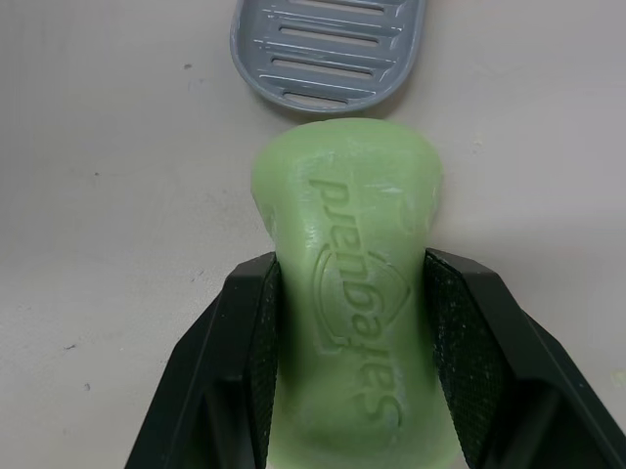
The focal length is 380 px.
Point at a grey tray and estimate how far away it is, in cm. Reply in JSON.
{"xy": [316, 56], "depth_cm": 11.7}
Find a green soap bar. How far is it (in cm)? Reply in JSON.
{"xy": [344, 188], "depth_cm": 8.7}
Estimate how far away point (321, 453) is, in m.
0.081
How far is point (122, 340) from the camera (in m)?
0.108
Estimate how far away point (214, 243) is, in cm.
11.0
